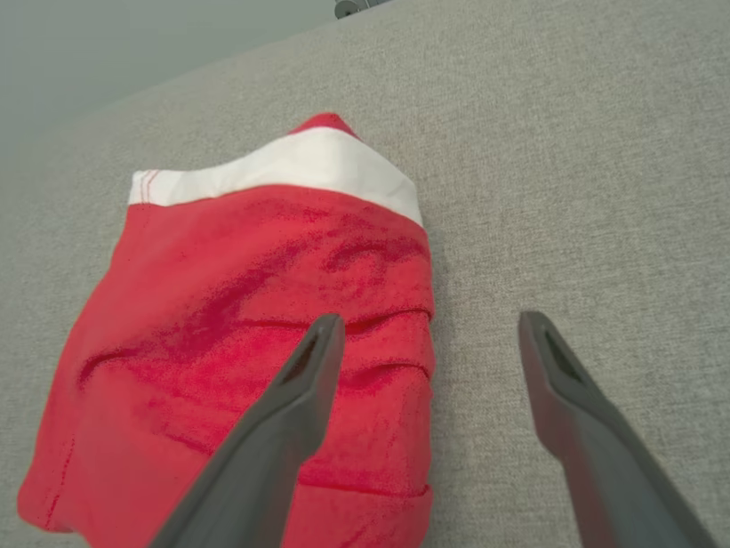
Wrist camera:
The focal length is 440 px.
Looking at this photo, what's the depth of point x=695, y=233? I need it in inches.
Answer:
6
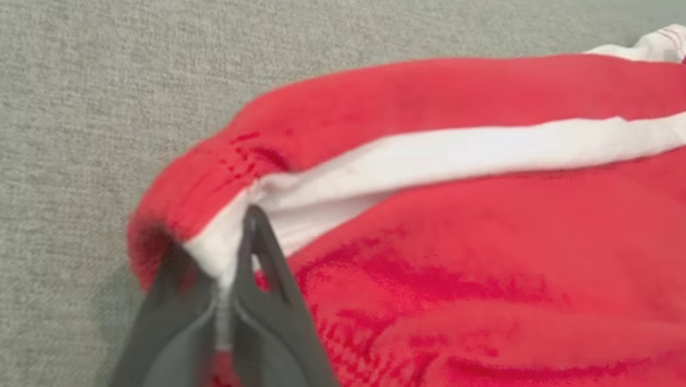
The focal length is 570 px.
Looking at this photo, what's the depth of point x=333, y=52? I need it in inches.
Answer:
7
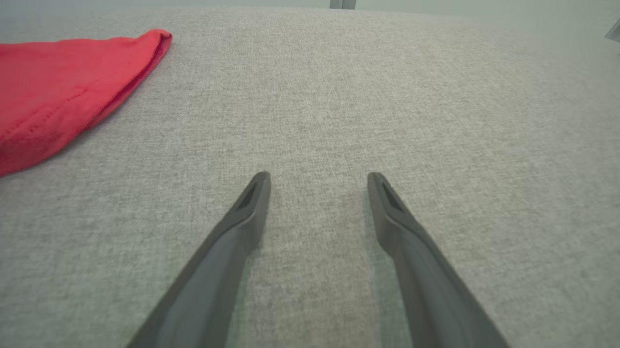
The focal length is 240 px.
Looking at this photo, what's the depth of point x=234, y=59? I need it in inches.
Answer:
6
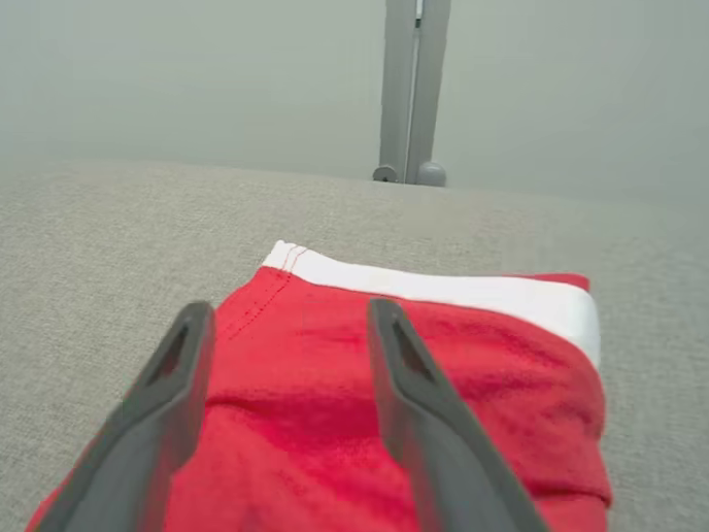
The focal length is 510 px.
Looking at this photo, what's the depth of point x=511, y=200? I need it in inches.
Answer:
14
